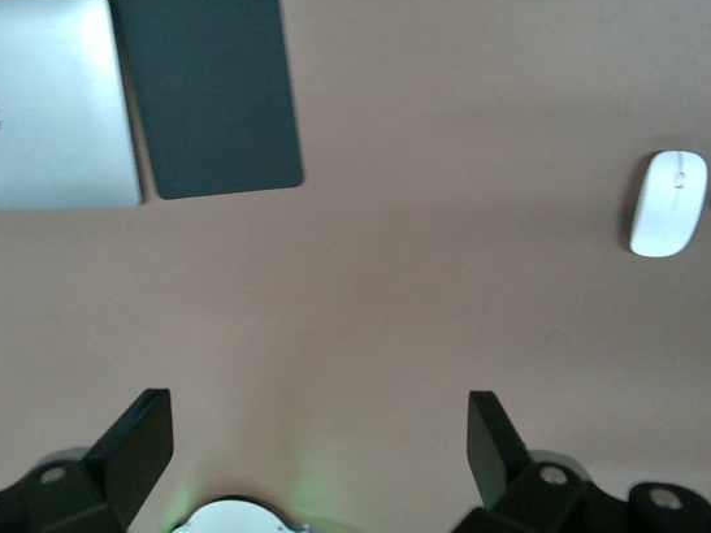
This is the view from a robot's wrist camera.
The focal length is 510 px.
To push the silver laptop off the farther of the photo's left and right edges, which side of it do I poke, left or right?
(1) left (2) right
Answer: 1
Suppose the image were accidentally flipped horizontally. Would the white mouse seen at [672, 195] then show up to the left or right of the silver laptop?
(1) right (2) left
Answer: 2
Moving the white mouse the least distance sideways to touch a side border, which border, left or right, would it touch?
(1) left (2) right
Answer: 2
